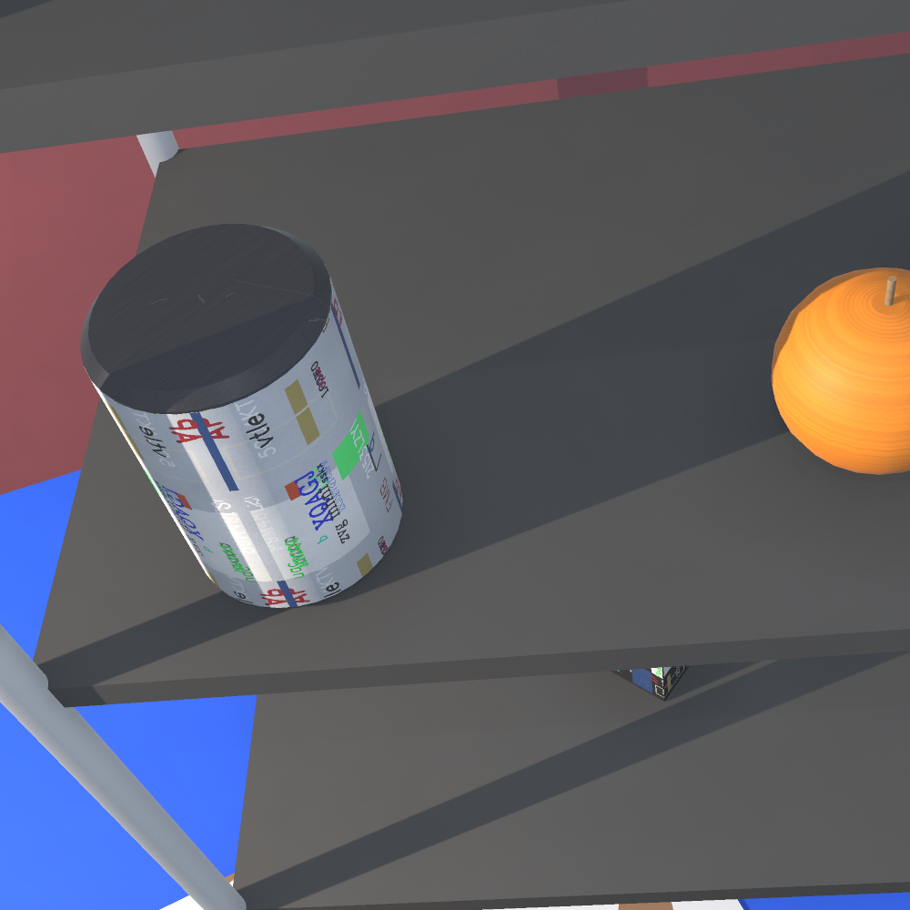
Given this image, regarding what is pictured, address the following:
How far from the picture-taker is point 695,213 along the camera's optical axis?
50.0 cm

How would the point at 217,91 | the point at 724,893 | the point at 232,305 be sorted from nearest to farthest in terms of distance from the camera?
the point at 217,91 → the point at 232,305 → the point at 724,893

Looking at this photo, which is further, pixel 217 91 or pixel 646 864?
pixel 646 864

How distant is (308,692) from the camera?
64.9 cm

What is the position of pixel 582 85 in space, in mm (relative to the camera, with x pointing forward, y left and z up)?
(739, -76, 220)

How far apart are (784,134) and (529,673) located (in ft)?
0.870

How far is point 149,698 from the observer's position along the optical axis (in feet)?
1.363

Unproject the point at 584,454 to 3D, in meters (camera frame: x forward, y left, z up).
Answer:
(0.434, -0.045, 0.000)

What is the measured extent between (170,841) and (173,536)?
0.143 metres

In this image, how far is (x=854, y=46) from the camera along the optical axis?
769mm

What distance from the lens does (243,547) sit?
38.2cm

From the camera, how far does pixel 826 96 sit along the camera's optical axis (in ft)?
1.743

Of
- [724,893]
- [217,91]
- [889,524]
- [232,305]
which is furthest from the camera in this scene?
[724,893]

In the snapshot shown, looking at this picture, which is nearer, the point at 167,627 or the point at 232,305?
the point at 232,305

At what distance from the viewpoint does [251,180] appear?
562mm

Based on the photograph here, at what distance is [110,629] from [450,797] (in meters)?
0.238

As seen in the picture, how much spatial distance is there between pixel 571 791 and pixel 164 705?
0.232m

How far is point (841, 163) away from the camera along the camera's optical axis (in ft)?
1.653

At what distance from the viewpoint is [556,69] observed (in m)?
0.222

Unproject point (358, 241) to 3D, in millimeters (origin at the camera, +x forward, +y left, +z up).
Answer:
(524, 41, 90)

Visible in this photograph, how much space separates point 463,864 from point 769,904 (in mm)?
140

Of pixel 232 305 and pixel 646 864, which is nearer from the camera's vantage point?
pixel 232 305

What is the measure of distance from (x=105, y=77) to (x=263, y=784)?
0.461m
